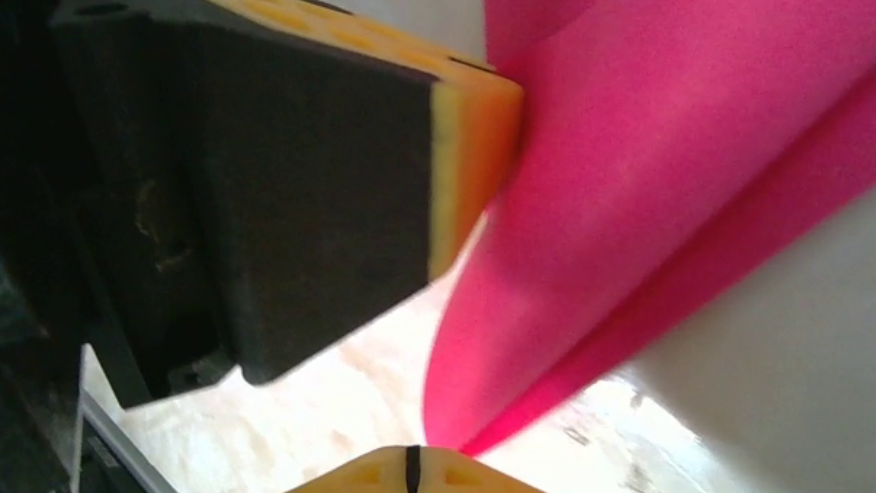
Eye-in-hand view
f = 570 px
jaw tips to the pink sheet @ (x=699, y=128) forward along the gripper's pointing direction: 1.7 cm.
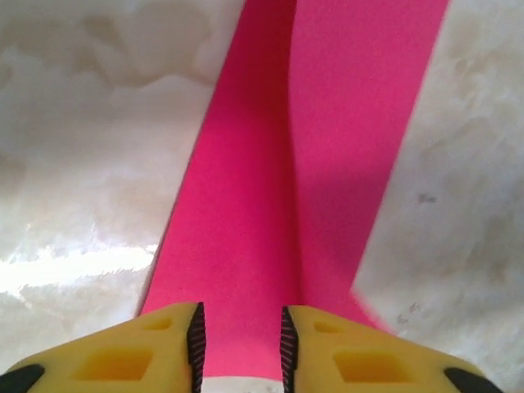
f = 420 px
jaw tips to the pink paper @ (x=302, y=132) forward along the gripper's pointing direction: 8.6 cm.
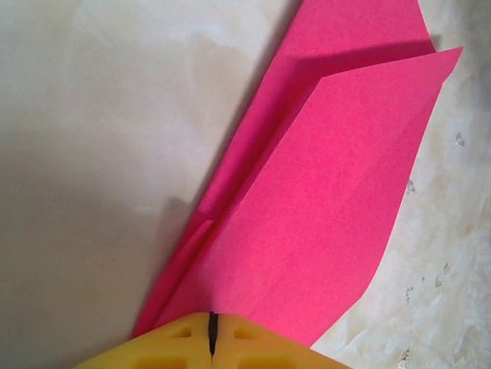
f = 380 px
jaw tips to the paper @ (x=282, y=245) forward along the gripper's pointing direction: 1.8 cm.
